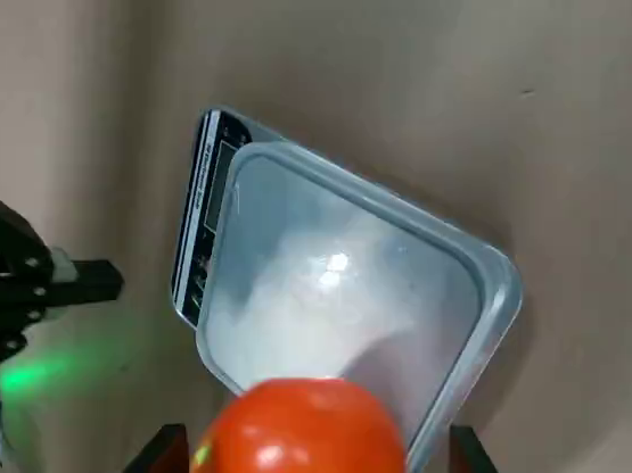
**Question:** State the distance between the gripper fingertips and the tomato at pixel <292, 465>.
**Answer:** roughly 16 mm

